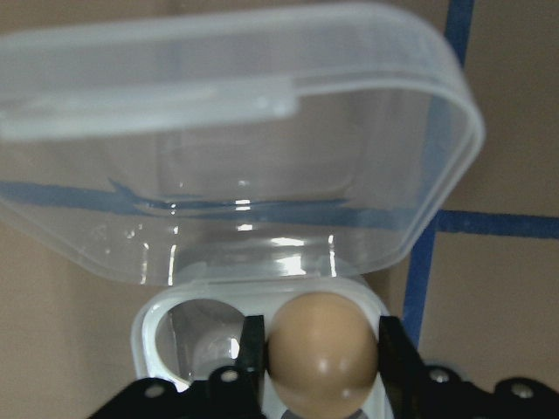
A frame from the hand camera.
Relative to the camera, the brown egg at x=321, y=356 sits at a depth of 13.6 cm.
Point x=238, y=65 has a depth from the camera of 16.0 cm.
By my estimate, point x=57, y=219 is 18.3 cm from the camera.
The distance from the camera to point x=462, y=304 is 19.1 cm.
From the lens, point x=408, y=225 is about 18.2 cm away.
